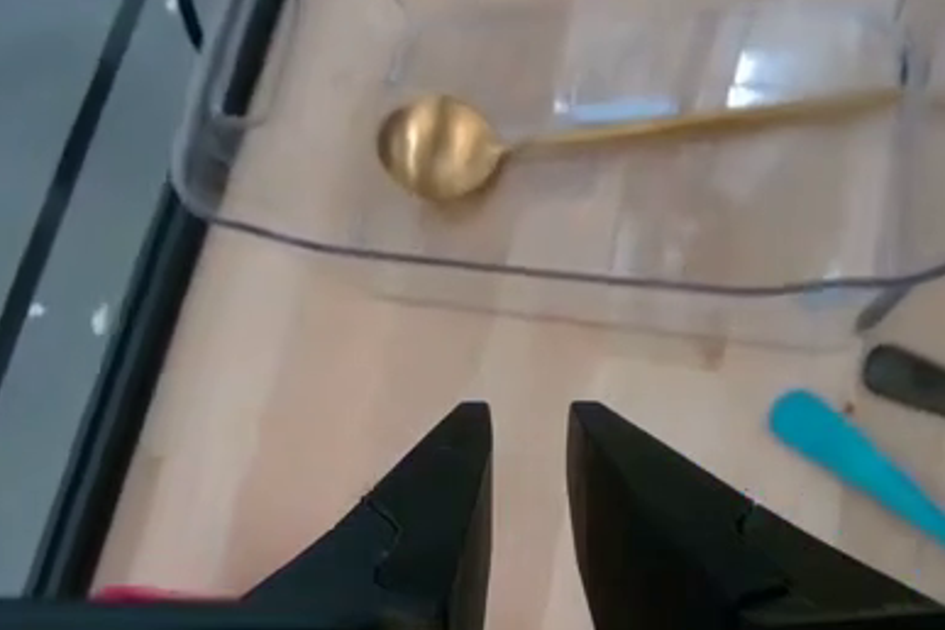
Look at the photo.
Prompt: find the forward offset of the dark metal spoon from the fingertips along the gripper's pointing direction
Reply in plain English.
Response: 15.3 cm from the fingertips.

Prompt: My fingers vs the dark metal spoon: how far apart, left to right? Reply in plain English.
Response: Close to 14.6 cm to the right.

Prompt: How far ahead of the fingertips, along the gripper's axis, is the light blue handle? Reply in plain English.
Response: 15.1 cm from the fingertips.

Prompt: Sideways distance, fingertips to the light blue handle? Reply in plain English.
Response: Roughly 11.4 cm to the right.

